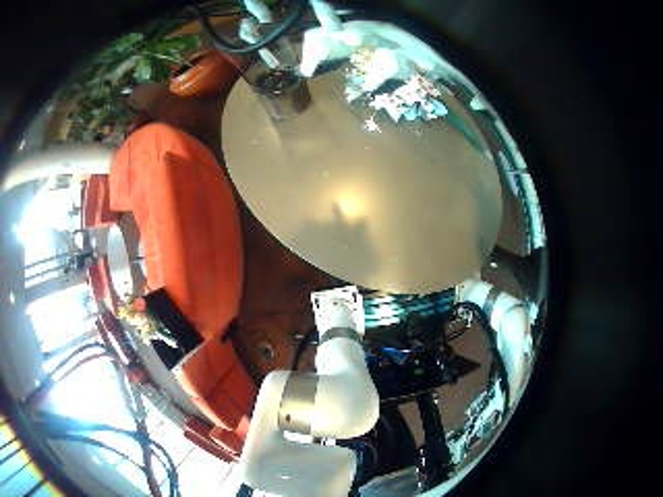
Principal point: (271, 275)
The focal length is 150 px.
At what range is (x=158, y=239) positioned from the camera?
0.67 meters

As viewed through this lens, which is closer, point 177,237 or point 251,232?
point 177,237

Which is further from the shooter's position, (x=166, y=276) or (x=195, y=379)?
(x=195, y=379)

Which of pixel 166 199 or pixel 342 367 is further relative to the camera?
pixel 166 199

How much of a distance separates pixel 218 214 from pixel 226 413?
169.9 centimetres

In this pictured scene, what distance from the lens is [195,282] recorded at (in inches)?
29.07

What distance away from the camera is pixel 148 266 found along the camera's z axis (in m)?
1.12

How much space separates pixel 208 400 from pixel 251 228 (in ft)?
4.96

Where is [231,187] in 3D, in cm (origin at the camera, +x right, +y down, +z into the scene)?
(-27.7, -63.3, 99.6)

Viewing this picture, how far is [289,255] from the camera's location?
1.07m

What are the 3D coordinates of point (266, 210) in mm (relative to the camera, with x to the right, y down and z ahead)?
(-9, -152, 342)

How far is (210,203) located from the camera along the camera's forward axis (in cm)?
81.2

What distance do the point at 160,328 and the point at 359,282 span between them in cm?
84.6

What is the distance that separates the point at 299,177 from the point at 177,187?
0.64 m

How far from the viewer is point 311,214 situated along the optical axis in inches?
12.22

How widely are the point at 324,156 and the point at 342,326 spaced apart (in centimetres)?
36.1

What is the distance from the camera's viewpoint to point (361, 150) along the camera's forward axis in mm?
234

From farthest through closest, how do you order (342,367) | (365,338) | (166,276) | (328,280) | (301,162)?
(328,280) > (166,276) > (365,338) > (301,162) > (342,367)

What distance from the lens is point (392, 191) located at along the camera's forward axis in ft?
0.78

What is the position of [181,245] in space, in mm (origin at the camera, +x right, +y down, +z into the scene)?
(-416, -144, 662)

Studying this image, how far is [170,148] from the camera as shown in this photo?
2.093ft

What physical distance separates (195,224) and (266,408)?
0.80 metres

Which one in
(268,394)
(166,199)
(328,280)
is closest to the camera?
(268,394)
